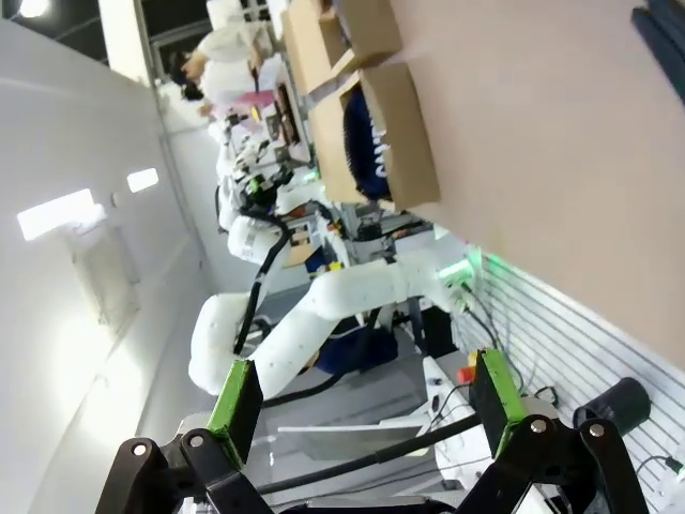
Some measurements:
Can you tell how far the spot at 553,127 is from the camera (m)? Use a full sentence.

The range from the camera to the spot at 553,127 is 0.323 meters.

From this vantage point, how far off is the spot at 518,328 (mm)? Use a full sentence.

The spot at 518,328 has a depth from the camera of 765 millimeters.

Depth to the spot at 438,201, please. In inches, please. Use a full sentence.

From the viewpoint of this photo, the spot at 438,201 is 25.9 inches away.

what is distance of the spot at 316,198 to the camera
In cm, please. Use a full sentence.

The spot at 316,198 has a depth from the camera of 245.4 centimeters.

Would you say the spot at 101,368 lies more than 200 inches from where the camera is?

no

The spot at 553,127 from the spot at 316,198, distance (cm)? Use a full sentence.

A string stretched from the spot at 553,127 to the spot at 316,198 would measure 218.2 centimeters.

